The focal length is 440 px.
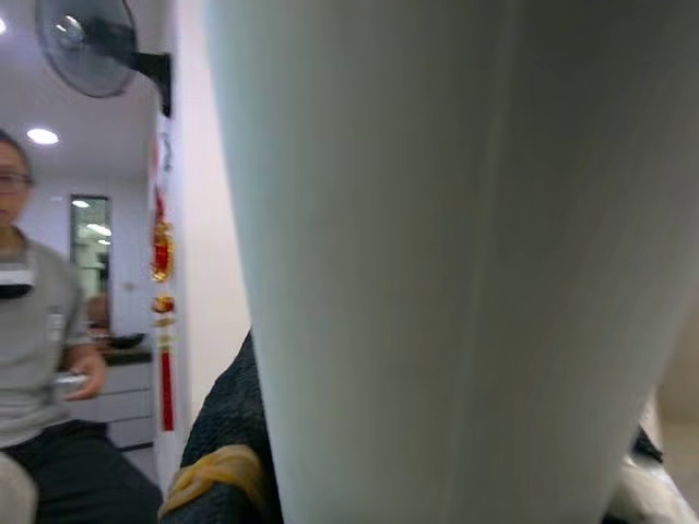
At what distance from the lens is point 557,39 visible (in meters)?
0.038

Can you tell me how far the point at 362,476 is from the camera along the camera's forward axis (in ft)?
0.186

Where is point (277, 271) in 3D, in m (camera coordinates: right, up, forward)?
(-0.008, -0.002, 0.048)

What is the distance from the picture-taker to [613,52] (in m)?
0.038

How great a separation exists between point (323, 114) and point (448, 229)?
16 mm

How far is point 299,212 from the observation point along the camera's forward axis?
0.044m

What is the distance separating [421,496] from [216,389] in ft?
0.135

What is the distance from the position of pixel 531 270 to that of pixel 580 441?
0.031 meters

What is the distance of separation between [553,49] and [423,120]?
0.49 inches

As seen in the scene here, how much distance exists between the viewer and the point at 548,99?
0.039 meters

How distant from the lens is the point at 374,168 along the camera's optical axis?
4.0cm

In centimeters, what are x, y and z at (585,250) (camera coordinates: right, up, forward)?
(2.2, 0.1, 4.2)

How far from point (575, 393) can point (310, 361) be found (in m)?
0.031

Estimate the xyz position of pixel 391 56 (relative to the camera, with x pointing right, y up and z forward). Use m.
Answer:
(0.003, 0.017, 0.038)

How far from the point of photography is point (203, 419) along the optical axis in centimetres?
6.9

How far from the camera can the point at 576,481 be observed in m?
0.063

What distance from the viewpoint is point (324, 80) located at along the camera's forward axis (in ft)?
0.131
